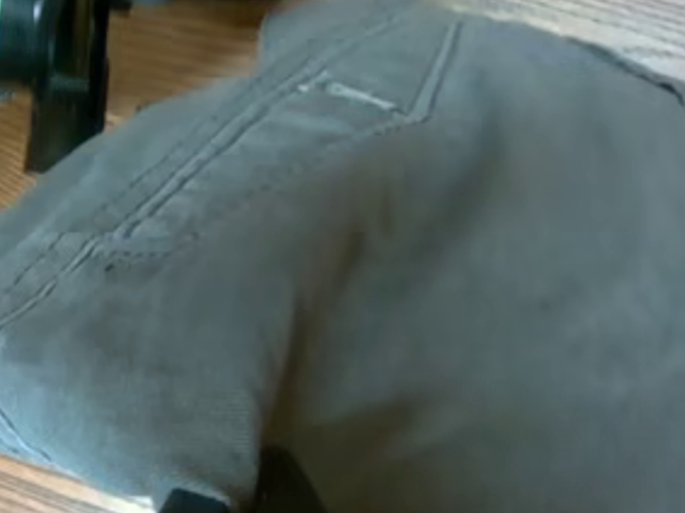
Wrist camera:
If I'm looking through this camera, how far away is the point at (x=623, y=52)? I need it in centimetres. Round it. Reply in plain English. About 37 centimeters.
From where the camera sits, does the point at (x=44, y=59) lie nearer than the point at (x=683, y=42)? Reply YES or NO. YES
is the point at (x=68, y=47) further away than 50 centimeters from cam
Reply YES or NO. NO
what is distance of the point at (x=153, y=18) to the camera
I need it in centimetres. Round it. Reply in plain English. I'd estimate 40 centimeters.
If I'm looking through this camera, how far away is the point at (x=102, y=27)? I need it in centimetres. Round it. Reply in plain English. 27 centimeters or so.
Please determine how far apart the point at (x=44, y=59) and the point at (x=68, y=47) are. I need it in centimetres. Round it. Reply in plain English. approx 1 centimeter
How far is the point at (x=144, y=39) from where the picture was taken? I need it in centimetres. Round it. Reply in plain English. 41 centimeters or so.
